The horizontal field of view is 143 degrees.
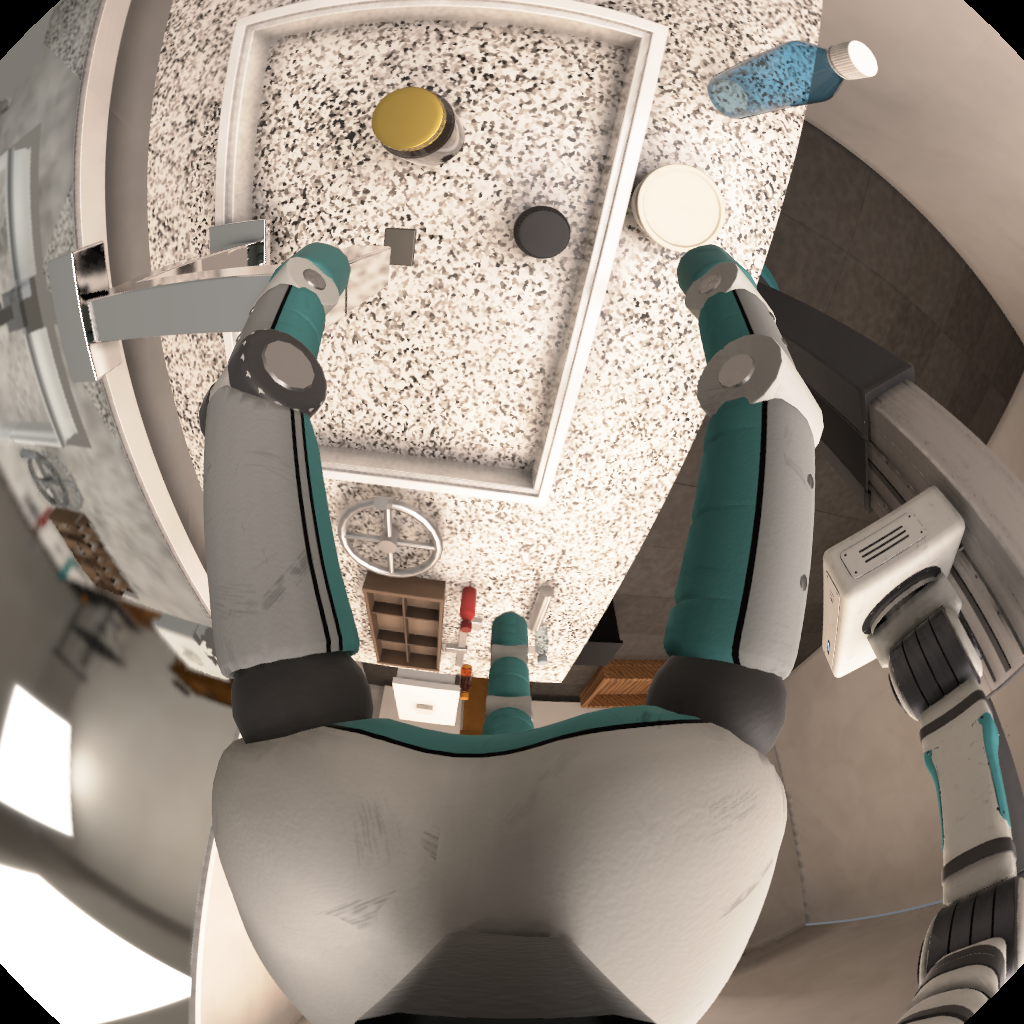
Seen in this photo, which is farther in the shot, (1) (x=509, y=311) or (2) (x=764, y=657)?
(1) (x=509, y=311)

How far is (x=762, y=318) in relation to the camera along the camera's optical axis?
0.061 m

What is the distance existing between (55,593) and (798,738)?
15.339ft

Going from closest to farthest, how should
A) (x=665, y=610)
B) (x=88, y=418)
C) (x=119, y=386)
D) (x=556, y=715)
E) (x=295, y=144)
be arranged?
(x=295, y=144), (x=88, y=418), (x=119, y=386), (x=665, y=610), (x=556, y=715)

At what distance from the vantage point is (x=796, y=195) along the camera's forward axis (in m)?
0.862

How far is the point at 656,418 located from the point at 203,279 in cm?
51.5

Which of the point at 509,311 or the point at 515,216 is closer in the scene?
the point at 515,216

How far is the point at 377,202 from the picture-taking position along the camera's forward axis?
339 millimetres

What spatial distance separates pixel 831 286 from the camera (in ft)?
3.471

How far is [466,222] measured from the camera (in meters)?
0.361

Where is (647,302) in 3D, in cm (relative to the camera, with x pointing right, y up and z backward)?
(15.7, 24.3, -41.7)

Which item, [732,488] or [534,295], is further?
[534,295]

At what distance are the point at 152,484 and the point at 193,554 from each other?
210 mm

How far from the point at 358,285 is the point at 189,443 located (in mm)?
569

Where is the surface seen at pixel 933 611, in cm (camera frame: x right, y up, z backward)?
(53.9, -12.7, -31.6)

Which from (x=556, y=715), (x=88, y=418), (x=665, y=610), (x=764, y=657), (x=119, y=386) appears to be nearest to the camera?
(x=764, y=657)

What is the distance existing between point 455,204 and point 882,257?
1765mm

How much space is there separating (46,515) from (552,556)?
0.814 meters

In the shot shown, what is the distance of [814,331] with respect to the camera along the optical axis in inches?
22.81

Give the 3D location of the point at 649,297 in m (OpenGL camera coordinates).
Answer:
(0.159, 0.247, -0.413)

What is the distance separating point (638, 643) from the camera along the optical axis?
2.608 metres

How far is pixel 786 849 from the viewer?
2226 mm

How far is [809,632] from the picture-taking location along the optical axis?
2.693m
